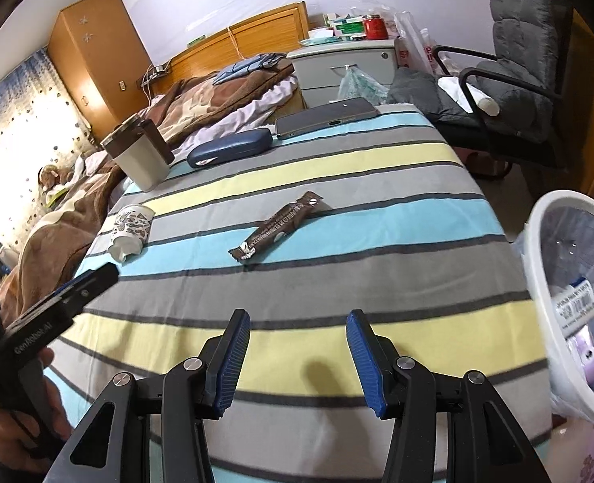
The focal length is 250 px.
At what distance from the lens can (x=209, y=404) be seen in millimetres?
59

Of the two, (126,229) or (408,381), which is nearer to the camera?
(408,381)

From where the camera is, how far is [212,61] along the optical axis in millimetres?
1197

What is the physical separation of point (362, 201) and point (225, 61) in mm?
1500

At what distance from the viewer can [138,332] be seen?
0.19 metres

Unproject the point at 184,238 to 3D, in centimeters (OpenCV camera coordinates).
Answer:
(-12.6, -0.4, 25.8)

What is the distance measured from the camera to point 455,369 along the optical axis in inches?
4.22

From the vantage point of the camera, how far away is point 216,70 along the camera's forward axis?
4.024ft

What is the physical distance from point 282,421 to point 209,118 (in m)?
0.86

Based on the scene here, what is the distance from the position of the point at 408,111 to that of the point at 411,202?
0.22m

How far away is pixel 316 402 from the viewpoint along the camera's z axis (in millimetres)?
121

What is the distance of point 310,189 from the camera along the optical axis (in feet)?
0.81

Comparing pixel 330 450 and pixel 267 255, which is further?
pixel 267 255

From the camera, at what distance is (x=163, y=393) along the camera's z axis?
0.06 meters

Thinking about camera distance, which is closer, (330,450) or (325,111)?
(330,450)

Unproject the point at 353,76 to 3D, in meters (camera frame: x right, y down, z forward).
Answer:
(0.193, -0.564, 0.696)

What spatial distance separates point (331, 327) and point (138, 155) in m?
0.40
